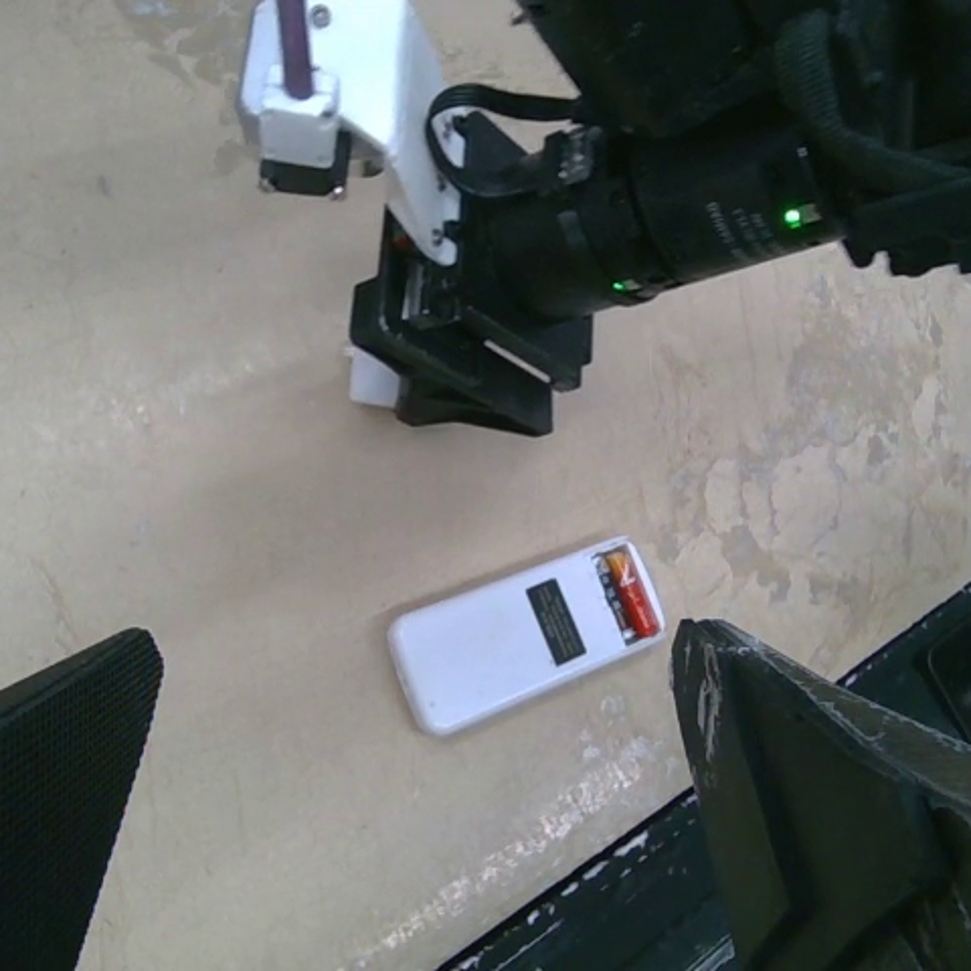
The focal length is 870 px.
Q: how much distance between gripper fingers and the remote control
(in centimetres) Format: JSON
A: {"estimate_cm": 23.2}
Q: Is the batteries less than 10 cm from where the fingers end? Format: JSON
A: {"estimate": false}
